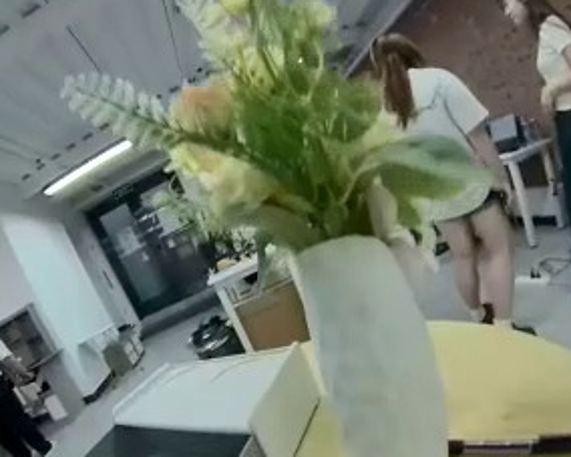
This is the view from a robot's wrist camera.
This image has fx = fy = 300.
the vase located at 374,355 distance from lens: 5.8 in
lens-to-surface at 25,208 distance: 118.2 in
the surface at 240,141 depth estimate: 5.7 in
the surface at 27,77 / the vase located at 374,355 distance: 117.7 in
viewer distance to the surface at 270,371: 12.0 in
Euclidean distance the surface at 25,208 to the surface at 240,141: 168.8 in
